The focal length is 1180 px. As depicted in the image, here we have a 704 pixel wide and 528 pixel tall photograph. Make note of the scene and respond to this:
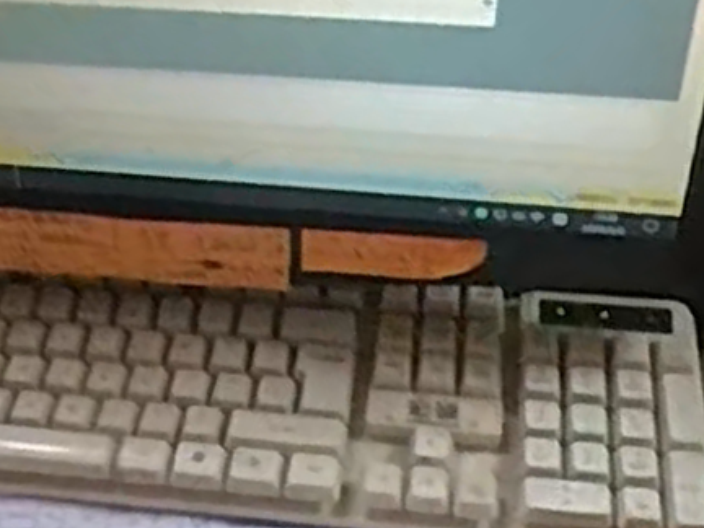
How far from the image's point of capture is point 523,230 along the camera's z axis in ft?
1.625

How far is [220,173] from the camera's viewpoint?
48.9cm

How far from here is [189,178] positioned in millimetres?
491

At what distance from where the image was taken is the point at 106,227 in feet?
1.633

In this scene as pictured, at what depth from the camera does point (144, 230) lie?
0.496m

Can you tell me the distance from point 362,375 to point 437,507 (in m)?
0.069

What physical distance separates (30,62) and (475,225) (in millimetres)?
193

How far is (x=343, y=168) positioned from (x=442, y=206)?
4.4 centimetres

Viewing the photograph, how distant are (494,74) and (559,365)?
0.136 meters

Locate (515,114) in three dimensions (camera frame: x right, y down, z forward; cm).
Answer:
(6.3, -5.8, 46.3)

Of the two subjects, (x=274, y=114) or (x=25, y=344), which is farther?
(x=25, y=344)

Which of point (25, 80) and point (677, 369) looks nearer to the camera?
point (25, 80)

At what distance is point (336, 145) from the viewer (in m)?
0.476

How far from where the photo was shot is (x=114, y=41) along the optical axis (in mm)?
461

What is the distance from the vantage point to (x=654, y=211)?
0.482 m

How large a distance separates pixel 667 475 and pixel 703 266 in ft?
0.436

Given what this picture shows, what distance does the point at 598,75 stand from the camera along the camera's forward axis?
453 mm

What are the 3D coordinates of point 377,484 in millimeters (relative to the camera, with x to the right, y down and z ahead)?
(10, 89, 482)

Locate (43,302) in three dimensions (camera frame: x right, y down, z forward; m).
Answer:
(-0.143, 0.018, 0.539)

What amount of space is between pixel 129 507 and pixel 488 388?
16.0 centimetres

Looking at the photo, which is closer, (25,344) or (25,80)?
(25,80)
